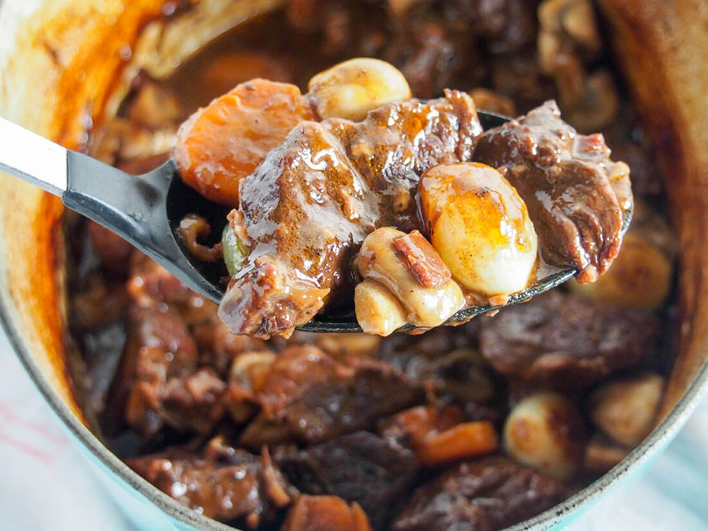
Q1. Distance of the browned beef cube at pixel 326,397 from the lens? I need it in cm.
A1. about 28.3 cm

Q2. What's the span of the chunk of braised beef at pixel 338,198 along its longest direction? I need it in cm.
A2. about 6.6 cm

